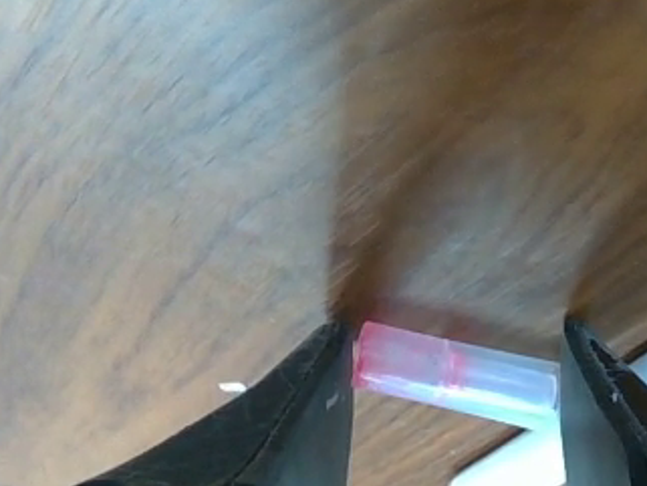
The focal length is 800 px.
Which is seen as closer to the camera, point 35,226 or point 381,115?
point 381,115

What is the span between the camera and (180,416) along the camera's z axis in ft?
0.610

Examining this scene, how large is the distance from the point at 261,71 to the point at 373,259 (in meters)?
0.039

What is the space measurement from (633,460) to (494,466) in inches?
3.63

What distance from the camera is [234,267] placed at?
14.5 cm

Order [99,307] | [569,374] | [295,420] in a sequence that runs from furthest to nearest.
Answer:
1. [99,307]
2. [569,374]
3. [295,420]

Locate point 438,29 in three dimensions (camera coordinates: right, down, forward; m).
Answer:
(0.015, -0.028, 0.103)

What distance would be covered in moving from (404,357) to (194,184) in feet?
0.158

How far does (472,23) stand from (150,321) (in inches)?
3.57

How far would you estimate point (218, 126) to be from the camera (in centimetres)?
12.2

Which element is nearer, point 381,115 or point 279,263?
point 381,115

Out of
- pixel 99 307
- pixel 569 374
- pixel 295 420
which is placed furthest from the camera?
pixel 99 307

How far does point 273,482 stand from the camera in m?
0.089

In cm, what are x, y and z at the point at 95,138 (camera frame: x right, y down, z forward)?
(-3.4, -1.6, 12.9)

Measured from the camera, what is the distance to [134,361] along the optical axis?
0.173 meters

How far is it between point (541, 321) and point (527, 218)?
2.6cm

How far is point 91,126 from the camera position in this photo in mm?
128

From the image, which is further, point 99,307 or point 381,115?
point 99,307

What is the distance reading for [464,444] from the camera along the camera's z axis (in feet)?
0.576

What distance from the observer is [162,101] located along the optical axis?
121 millimetres

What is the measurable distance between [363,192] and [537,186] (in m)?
0.027

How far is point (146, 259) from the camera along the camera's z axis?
148 mm

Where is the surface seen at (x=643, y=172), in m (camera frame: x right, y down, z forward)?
(0.048, -0.011, 0.113)
